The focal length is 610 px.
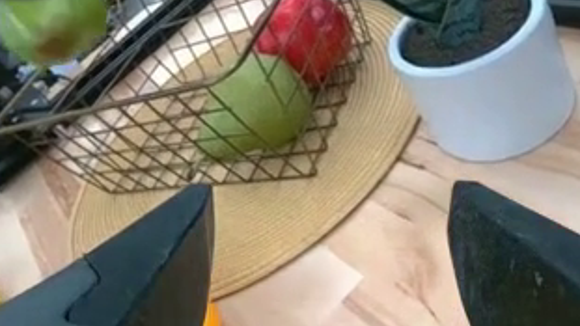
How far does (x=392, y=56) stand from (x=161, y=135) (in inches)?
12.78

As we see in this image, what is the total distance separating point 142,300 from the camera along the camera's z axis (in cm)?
7.2

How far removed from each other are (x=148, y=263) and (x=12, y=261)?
0.594 meters

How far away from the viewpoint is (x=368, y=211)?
1.334ft

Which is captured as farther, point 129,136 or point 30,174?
point 30,174

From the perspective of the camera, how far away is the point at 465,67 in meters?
0.335

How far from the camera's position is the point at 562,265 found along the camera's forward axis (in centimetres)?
7.3

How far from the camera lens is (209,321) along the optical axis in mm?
369

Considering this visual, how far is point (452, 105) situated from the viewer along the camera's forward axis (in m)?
0.359

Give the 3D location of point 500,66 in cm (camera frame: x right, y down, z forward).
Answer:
(11.6, -5.4, 33.2)

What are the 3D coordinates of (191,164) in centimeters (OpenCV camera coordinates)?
(-8.9, 0.1, 55.0)

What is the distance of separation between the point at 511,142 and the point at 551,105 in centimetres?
3.1

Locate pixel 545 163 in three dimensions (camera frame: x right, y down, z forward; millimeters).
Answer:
(151, -1, 363)

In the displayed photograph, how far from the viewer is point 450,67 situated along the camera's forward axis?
1.122 ft

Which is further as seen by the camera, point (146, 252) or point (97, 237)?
point (97, 237)

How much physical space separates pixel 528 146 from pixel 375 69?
0.174 metres

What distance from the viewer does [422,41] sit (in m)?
0.375

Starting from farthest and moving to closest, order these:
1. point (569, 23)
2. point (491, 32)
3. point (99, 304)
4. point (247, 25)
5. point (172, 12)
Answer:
point (172, 12), point (247, 25), point (569, 23), point (491, 32), point (99, 304)

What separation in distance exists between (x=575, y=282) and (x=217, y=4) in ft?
2.560

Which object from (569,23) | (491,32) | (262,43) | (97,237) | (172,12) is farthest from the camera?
(172,12)

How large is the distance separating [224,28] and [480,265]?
0.663 metres

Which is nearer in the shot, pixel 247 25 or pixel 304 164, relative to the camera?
pixel 304 164

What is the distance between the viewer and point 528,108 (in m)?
0.353
